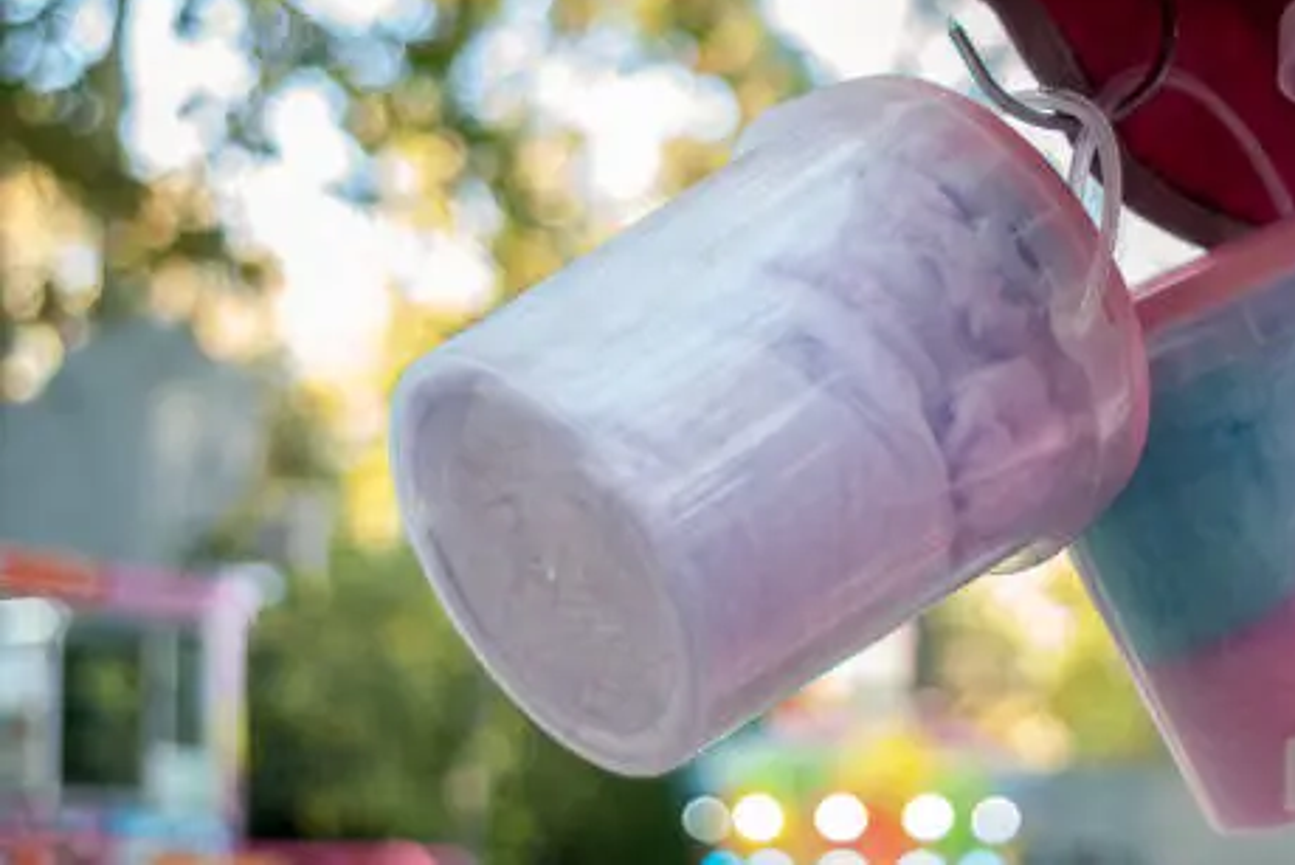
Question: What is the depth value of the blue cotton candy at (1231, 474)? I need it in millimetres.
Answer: Around 869 mm

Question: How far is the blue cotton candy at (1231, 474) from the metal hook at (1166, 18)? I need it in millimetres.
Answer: Around 98 mm

